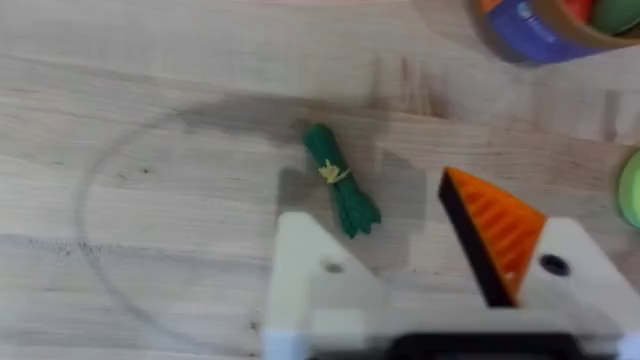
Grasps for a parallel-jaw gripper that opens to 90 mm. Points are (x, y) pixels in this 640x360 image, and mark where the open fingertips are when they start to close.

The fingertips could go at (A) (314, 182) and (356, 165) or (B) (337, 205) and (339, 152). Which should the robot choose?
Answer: A

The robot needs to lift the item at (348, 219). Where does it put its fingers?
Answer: [[313, 189], [362, 168]]

